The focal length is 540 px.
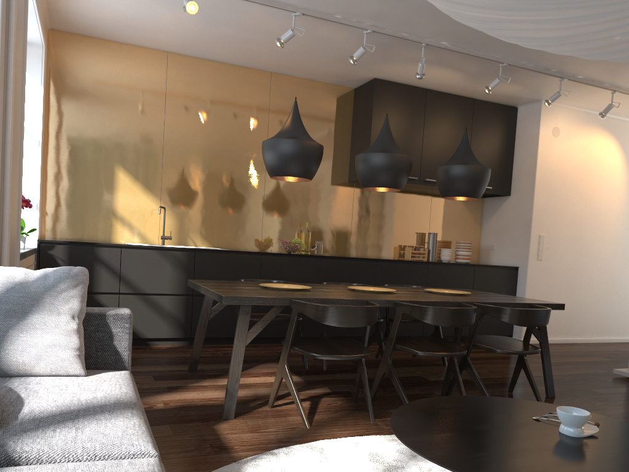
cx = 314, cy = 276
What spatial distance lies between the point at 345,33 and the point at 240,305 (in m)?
2.80

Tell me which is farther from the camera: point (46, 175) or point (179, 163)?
point (179, 163)

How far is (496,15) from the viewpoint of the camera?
1136mm

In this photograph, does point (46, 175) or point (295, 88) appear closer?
point (46, 175)

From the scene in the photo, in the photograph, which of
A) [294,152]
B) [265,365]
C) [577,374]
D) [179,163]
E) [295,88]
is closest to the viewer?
[294,152]

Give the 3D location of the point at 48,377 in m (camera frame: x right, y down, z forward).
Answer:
(-0.97, 0.37, 1.98)

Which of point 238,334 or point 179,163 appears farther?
point 179,163

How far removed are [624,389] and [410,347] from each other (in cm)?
217

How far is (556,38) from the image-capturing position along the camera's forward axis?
1.19m

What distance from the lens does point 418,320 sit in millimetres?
4567

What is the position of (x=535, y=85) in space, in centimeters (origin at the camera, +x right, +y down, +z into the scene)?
(229, -199, 564)

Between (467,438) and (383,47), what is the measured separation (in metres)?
4.20

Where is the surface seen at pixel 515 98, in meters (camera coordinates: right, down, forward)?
(2.28, -2.02, 6.16)

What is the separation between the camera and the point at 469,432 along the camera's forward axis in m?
1.56

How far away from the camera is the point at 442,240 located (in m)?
6.78

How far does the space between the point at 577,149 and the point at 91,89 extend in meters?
5.37

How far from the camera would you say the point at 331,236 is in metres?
6.18

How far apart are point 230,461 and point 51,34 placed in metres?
4.43

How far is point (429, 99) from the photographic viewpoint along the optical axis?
19.7ft

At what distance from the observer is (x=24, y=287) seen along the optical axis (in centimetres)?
204

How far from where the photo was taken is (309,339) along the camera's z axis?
10.8 feet

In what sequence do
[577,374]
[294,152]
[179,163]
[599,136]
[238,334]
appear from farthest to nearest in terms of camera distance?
1. [599,136]
2. [179,163]
3. [577,374]
4. [294,152]
5. [238,334]

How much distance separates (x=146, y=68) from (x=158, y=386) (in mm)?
3293
